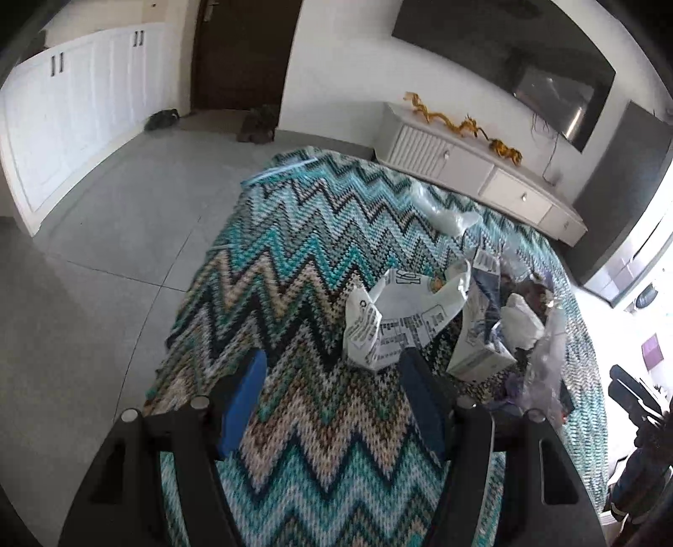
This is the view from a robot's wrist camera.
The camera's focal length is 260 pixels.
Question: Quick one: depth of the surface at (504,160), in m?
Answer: 1.192 m

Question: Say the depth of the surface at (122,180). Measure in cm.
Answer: 99.5 cm

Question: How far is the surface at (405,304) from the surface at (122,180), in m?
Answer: 1.581 m

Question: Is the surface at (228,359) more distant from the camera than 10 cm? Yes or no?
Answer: yes

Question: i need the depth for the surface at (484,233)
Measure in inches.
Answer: 14.3 in

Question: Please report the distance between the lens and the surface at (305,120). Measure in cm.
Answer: 134.5 cm

